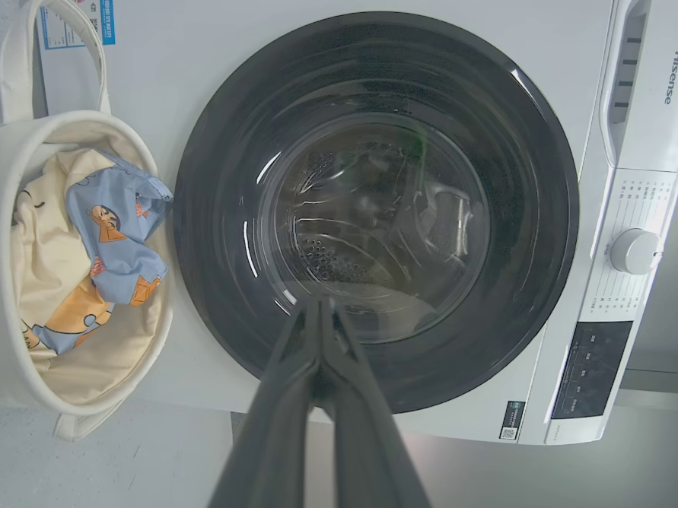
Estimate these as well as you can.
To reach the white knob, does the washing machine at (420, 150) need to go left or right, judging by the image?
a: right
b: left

a

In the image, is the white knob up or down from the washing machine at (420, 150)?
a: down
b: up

a

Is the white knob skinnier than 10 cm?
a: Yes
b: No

a

